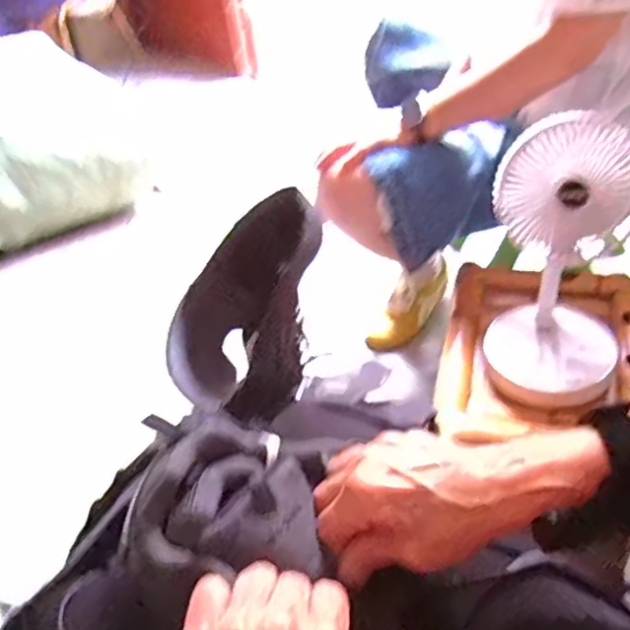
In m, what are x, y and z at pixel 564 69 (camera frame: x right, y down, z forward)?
(0.349, -0.341, 0.900)

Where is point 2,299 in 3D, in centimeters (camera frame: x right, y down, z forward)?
(-72.0, -3.3, 152.0)

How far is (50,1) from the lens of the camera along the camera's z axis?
221.8 cm

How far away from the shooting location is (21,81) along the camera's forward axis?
5.563 feet

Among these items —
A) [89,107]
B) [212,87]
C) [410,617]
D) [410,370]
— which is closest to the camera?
[410,617]

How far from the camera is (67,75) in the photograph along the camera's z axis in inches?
74.43

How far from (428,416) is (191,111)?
199.9cm

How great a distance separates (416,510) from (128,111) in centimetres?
197.7

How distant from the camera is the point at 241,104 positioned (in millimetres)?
2578

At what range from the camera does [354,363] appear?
4.109 ft

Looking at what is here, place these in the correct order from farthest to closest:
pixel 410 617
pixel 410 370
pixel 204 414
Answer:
pixel 410 370 > pixel 204 414 > pixel 410 617

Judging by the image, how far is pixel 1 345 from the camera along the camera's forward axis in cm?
140.6

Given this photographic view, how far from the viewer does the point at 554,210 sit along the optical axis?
0.75 meters

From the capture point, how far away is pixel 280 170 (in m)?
2.14

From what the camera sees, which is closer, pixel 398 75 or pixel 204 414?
pixel 204 414

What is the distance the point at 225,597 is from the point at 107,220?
1.60 metres

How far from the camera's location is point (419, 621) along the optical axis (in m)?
0.37

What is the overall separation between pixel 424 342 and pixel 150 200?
0.95 metres

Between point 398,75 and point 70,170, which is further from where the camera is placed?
point 70,170

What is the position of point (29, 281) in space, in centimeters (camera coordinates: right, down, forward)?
(-68.6, -7.7, 158.2)

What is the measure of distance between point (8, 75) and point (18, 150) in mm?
301

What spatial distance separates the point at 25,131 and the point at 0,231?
0.25 meters

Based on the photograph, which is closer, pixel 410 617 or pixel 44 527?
pixel 410 617
